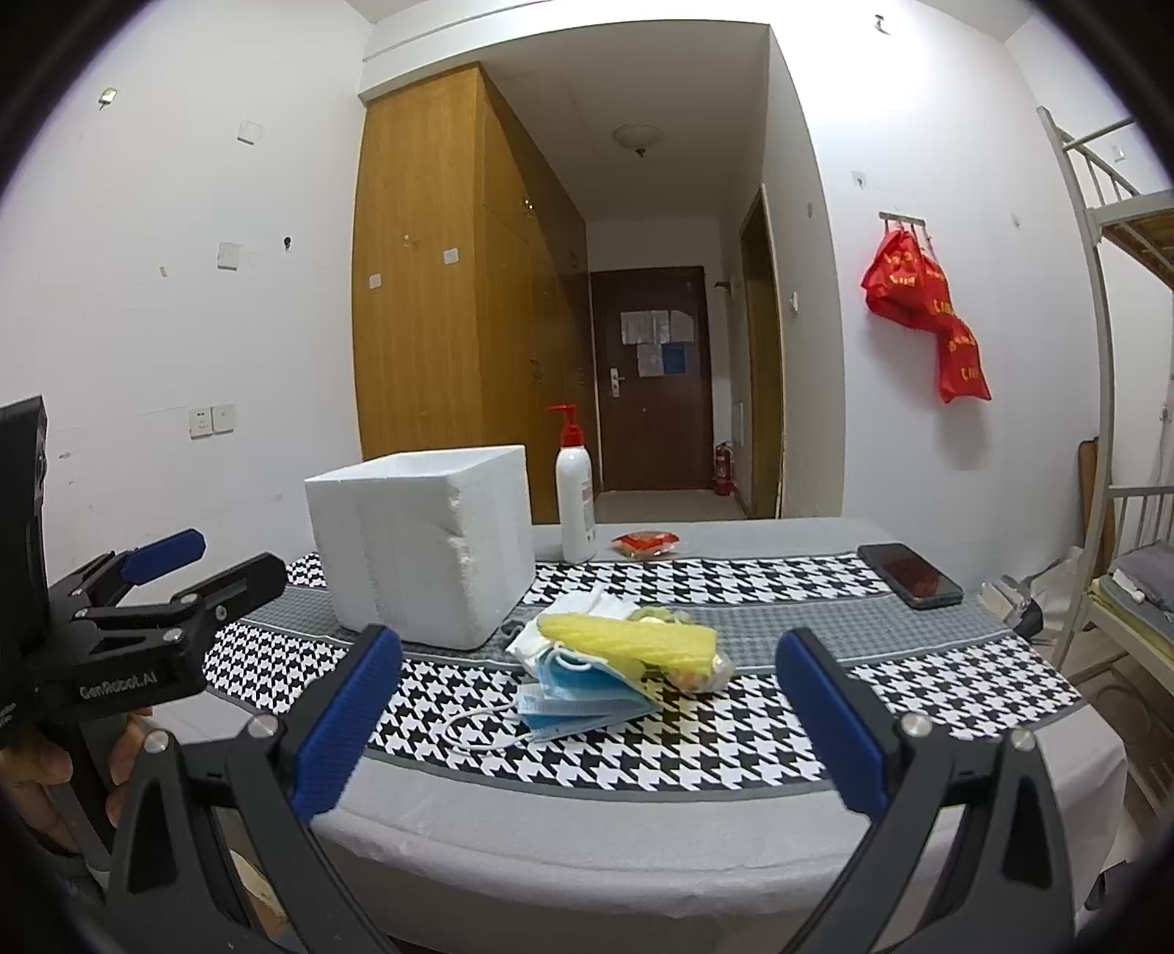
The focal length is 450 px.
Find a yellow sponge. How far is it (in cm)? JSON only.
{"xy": [679, 647], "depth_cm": 25.9}
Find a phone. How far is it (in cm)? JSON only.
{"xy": [910, 574], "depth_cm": 40.4}
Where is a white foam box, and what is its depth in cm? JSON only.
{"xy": [425, 544], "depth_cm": 35.5}
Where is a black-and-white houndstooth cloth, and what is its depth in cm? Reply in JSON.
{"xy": [735, 740], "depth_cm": 24.8}
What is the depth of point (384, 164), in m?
1.39
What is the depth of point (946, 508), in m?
1.25
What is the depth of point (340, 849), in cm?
17.2
